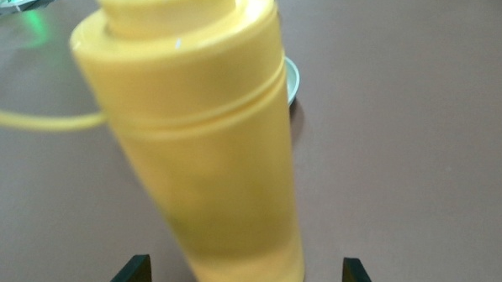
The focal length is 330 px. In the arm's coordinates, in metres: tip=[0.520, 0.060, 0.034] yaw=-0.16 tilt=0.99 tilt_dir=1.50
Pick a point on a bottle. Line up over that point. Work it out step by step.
Bottle: pixel (197, 137)
Where the gripper would land: (249, 264)
Gap right in the image ≈ 0.004 m
Gap up in the image ≈ -0.016 m, after correcting for the viewing angle (in raw pixels, the point is above the landing spot)
Image right, in the arm's axes = (cos(yaw), sin(yaw)) = (cos(-0.16), sin(-0.16)) = (0.987, -0.159)
Image up, in the arm's axes = (-sin(yaw), cos(yaw)) = (0.159, 0.987)
Move = gap right × image right + gap up × image up = 0.004 × (0.987, -0.159) + (-0.016) × (0.159, 0.987) = (0.001, -0.016) m
Target = tip + move = (0.520, 0.060) + (0.001, -0.016) = (0.521, 0.044) m
Length of the move = √(0.001² + (-0.016)²) = 0.016 m
Lined up to begin with (within 0.02 m)? 0.016 < 0.02, so yes
